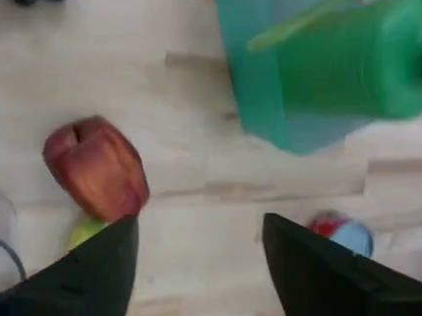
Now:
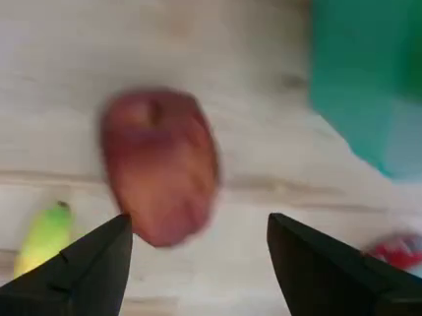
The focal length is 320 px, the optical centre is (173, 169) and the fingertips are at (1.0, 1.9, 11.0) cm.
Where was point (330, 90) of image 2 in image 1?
[252, 114]
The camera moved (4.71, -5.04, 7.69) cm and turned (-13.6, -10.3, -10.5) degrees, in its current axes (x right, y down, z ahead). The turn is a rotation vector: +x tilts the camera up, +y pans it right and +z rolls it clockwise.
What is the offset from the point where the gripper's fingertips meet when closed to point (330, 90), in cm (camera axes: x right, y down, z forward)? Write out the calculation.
In image 1: (252, 114)
Lens distortion: small
Without the rotation = (252, 114) rotated by (13.6, 10.3, 10.5) degrees = (343, 48)
Disparity in y = 48 - 90 = -42 px
Pixels from centre = 48 - 169 = -121 px
Depth = (focal length · move down - pixels from centre · move ahead) / disparity = (320 · (-5.04) - (-121) · 7.69) / (-42) = (-1612.8 - (-930.49)) / (-42) = -682.31 / (-42) = 16.2 cm
Right of the camera = (x - centre x) · depth / focal length = (330 - 173) · 16.2 / 320 = 7.9 cm
Down from the camera = (y - centre y) · depth / focal length = (90 - 169) · 16.2 / 320 = -4.0 cm
Offset = (right, down, depth) - fingertips = (7.9, -4.0, 16.2) - (1.0, 1.9, 11.0) = (6.9, -5.9, 5.2) cm
Would the fingertips close on that exact spot? no
